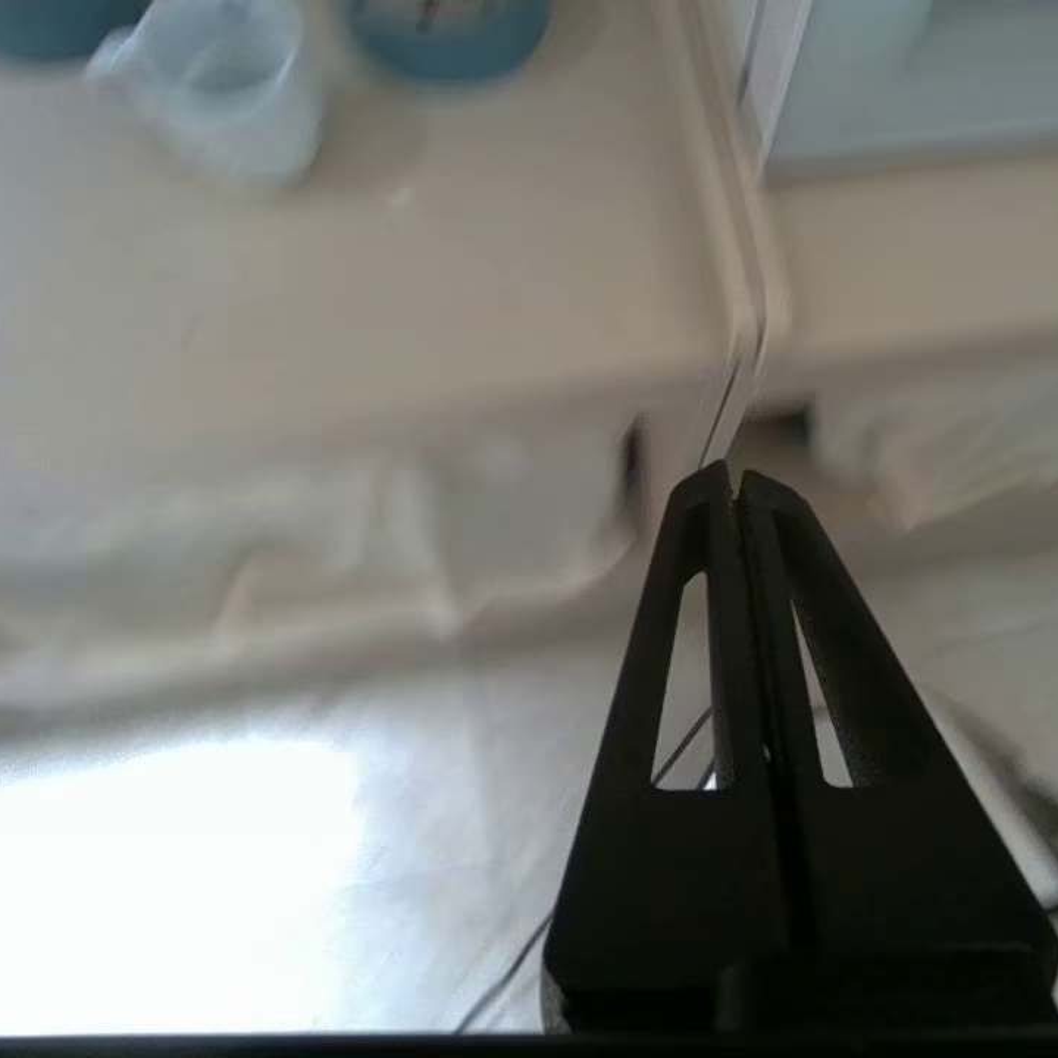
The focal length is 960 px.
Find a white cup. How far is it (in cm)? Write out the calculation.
Location: (210, 68)
Edge pixels: (124, 94), (324, 94)
Size in pixels = 324 - 124 = 200 px
True size: about 9.2 cm
Depth = focal length * true size / size in pixels = 960 * 9.2 / 200 = 44.2 cm
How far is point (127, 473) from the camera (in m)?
0.505
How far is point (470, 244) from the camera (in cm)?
51.0
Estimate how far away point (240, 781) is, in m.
1.285
